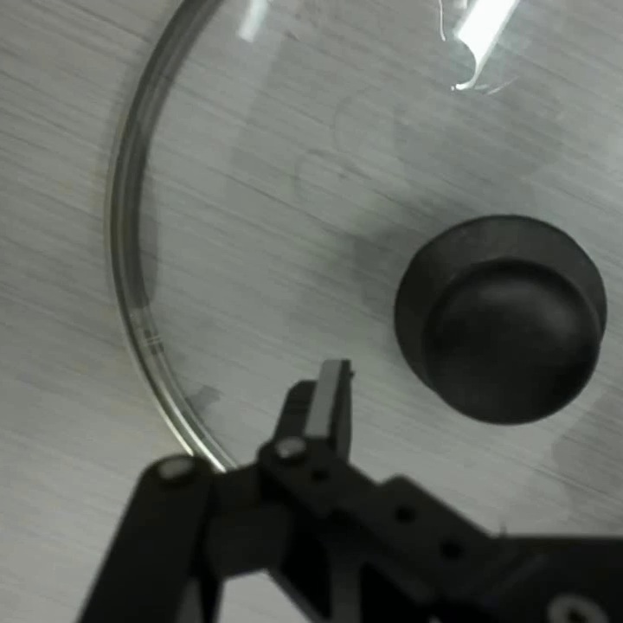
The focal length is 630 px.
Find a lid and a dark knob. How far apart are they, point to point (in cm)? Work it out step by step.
Lid: pixel (619, 150), depth ≈ 19.5 cm
Dark knob: pixel (499, 305), depth ≈ 16.4 cm
Offset in the image plane ≈ 6.3 cm
Depth offset = 19.5 - 16.4 = 3.1 cm
Distance = √(offset in the image plane² + depth offset²) = √(6.3² + 3.1²) = 7.0 cm
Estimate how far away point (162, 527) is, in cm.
9.4
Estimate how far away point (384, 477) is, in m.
0.24
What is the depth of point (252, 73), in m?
0.19
